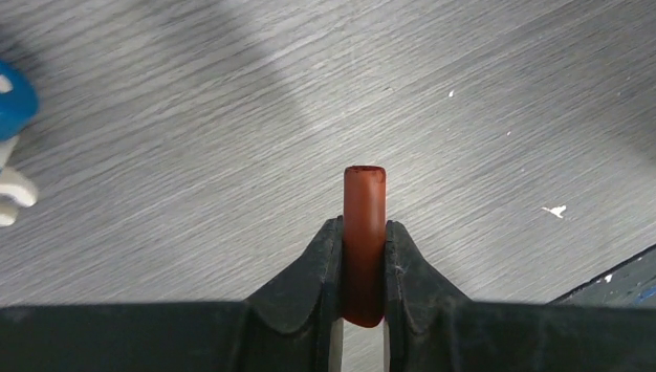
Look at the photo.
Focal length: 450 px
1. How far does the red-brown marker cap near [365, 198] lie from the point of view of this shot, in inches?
4.5 in
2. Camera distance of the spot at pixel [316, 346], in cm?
7.2 cm
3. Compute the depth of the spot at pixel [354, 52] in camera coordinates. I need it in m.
0.176 m
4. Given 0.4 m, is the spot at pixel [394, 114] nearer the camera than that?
yes
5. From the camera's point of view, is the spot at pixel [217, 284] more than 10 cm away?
yes
